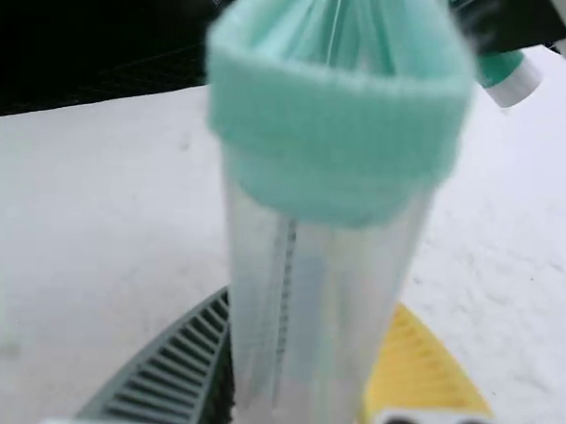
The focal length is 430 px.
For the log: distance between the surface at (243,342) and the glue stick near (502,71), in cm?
13.3

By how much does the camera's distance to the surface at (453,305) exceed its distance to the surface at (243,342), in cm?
18.0

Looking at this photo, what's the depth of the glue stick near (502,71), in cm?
15.9

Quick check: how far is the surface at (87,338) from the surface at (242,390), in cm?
18.3

